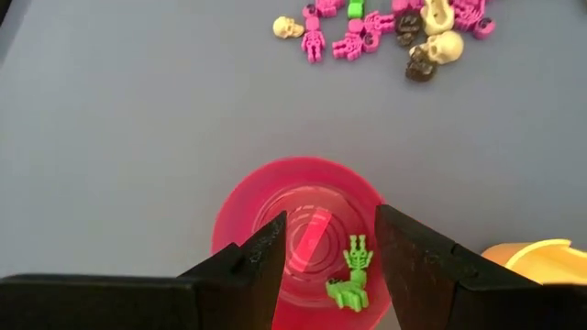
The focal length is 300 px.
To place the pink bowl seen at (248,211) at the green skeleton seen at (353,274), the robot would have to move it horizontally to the right in the image.
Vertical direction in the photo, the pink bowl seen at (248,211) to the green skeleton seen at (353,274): down.
